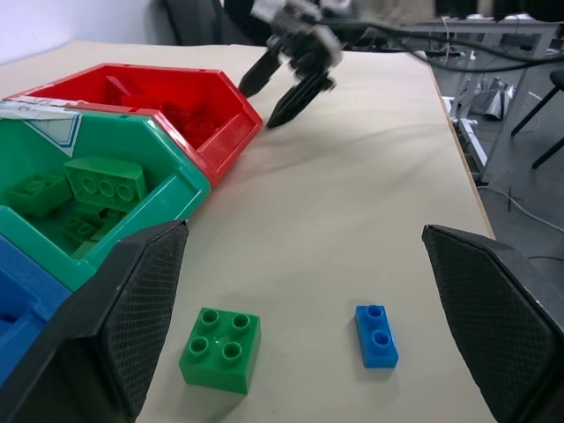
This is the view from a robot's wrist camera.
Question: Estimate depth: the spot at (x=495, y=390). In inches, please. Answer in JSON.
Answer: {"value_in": 2.7}

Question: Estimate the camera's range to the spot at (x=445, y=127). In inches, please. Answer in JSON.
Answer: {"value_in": 15.4}

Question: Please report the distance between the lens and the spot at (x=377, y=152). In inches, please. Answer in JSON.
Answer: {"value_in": 13.6}

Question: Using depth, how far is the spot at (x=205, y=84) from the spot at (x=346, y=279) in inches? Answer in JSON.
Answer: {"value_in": 9.1}

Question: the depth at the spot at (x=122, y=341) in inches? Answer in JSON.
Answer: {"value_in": 2.4}

